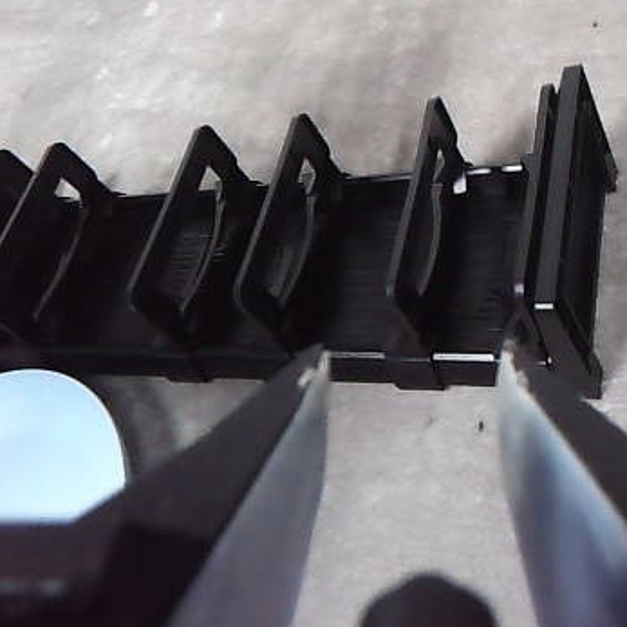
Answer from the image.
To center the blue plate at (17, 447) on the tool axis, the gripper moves 218 mm to the left and 212 mm down.
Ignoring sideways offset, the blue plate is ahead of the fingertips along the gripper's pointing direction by 267 mm.
